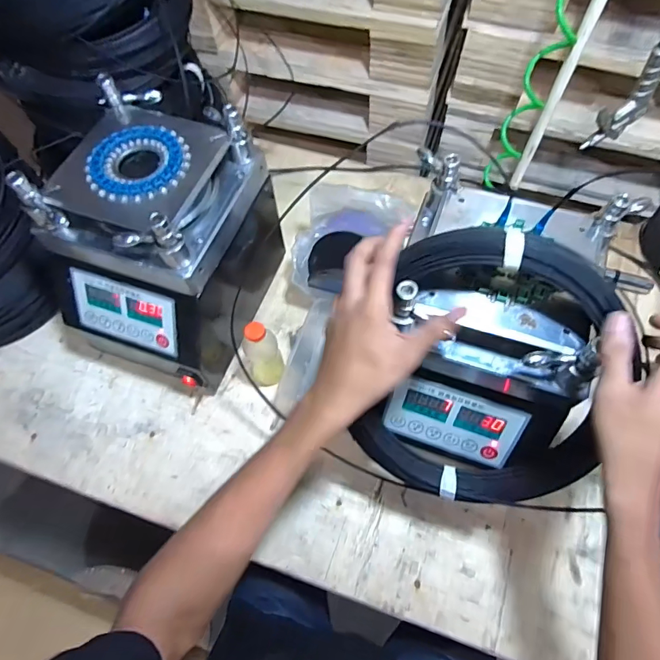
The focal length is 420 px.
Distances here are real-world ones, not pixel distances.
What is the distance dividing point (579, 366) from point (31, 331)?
808 mm

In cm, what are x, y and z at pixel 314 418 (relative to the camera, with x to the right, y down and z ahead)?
(-1.3, 7.9, 37.1)

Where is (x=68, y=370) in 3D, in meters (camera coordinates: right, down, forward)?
(-0.428, 0.069, 0.708)

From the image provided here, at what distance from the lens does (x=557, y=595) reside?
1.702 ft

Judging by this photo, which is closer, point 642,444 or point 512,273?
point 642,444

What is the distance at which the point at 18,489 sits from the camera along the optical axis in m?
1.401

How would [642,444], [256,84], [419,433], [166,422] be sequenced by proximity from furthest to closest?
1. [256,84]
2. [166,422]
3. [419,433]
4. [642,444]

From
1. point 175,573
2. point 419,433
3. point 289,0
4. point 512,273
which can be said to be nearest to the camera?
point 175,573

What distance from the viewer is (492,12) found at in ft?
2.234

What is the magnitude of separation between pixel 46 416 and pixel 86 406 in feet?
0.205

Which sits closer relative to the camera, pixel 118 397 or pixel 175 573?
pixel 175 573

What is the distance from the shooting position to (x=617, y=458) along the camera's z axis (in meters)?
0.317

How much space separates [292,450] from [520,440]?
270mm

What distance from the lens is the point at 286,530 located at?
0.572 m

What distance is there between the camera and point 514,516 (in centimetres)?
56.1

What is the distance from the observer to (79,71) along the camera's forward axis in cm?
68.5

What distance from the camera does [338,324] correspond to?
1.277 ft

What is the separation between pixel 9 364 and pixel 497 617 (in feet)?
2.731

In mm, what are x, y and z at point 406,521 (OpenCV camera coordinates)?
(107, 267, 569)

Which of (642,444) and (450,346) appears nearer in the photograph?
(642,444)

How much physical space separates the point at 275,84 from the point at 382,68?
1.006 feet

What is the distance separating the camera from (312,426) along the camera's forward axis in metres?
0.369

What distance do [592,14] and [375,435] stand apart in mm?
637
